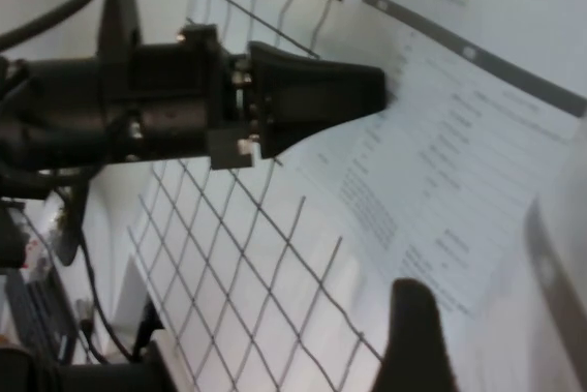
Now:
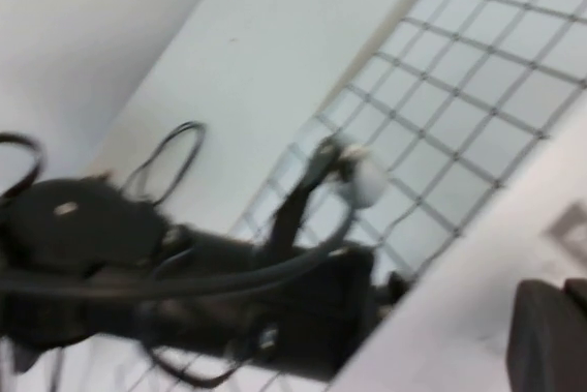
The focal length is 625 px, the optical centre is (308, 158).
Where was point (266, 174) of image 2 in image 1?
[179, 14]
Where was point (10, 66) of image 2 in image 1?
out of view
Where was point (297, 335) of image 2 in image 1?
[161, 122]
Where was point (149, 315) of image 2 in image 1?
[23, 147]
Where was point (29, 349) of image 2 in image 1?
moved
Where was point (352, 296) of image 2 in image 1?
[202, 72]
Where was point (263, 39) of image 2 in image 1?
out of view
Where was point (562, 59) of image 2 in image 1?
out of view
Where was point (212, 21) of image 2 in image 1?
out of view
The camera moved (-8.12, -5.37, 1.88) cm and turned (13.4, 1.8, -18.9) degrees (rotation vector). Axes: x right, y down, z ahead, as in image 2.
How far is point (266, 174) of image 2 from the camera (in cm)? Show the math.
In image 1: (179, 14)
Lens distortion: small
With the camera's turn undone = (179, 14) rotated by (-13.4, -1.8, 18.9) degrees = (192, 124)
Shift in x = 192 - 266 = -74 px
Pixels from centre = 192 - 308 = -116 px
Depth = (focal length * move right - pixels from centre * move ahead) / shift = (625 * (-8.12) - (-116) * 1.88) / (-74) = (-5075 - (-218.08)) / (-74) = -4856.92 / (-74) = 65.6 cm
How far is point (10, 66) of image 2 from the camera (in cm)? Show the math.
In image 1: out of view, so can't triangulate
Depth by eye ~ 109.2 cm
